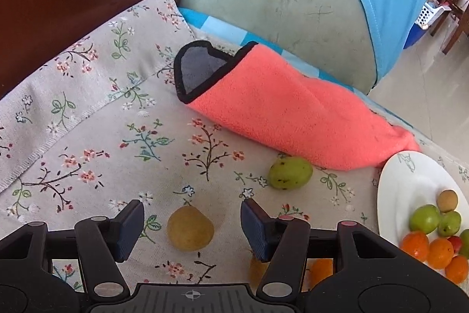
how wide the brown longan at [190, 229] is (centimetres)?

3.1

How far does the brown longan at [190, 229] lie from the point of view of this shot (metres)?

0.172

